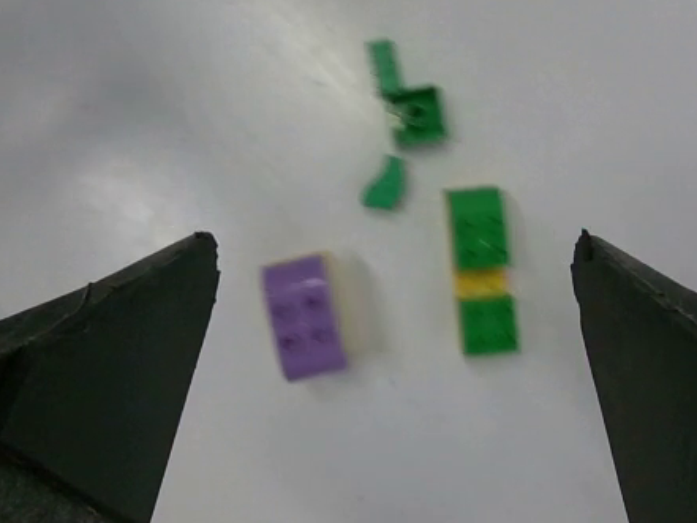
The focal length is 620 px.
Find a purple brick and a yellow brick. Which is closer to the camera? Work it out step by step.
Purple brick: at (297, 285), depth ≈ 31.5 cm
Yellow brick: at (473, 285), depth ≈ 36.1 cm
Depths: 31.5 < 36.1
Answer: purple brick
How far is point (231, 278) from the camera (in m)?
0.37
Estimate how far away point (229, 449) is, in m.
0.36
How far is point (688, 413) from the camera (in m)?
0.09
